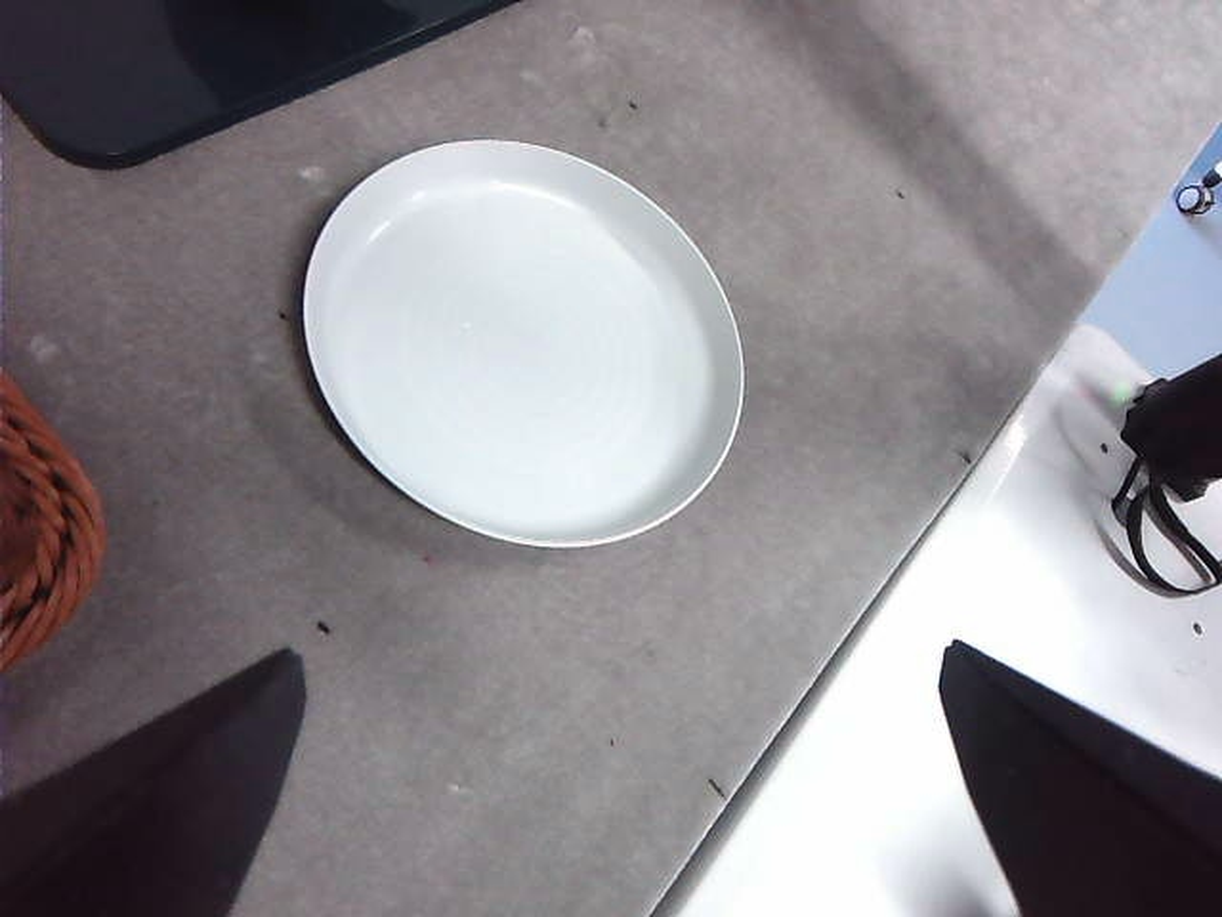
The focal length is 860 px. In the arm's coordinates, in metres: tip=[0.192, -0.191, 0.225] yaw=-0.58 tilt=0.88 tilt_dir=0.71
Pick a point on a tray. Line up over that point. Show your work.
Tray: at (115, 79)
Spot straight below the gripper: (438, 808)
Error right in the image ~ -0.156 m
Error up in the image ~ 0.260 m
Image right, in the arm's axes = (cos(yaw), sin(yaw)) = (cos(-0.58), sin(-0.58)) = (0.836, -0.548)
Image up, in the arm's axes = (-sin(yaw), cos(yaw)) = (0.548, 0.836)
Move = error right * image right + error up * image up = -0.156 * (0.836, -0.548) + 0.260 * (0.548, 0.836) = (0.012, 0.303) m
New position = tip + move = (0.192, -0.191) + (0.012, 0.303) = (0.204, 0.112) m
Distance to move = sqrt(0.012**2 + 0.303**2) = 0.303 m
Lined up to begin with (within 0.02 m)? 0.303 >= 0.02, so no
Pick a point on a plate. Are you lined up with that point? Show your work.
Plate: at (520, 342)
Spot straight below the gripper: (438, 808)
Error right in the image ~ 0.015 m
Error up in the image ~ 0.184 m
Image right, in the arm's axes = (cos(yaw), sin(yaw)) = (cos(-0.58), sin(-0.58)) = (0.836, -0.548)
Image up, in the arm's axes = (-sin(yaw), cos(yaw)) = (0.548, 0.836)
Move = error right * image right + error up * image up = 0.015 * (0.836, -0.548) + 0.184 * (0.548, 0.836) = (0.113, 0.146) m
New position = tip + move = (0.192, -0.191) + (0.113, 0.146) = (0.305, -0.045) m
Distance to move = sqrt(0.113**2 + 0.146**2) = 0.185 m
Lined up (within 0.02 m)? 0.185 >= 0.02, so no
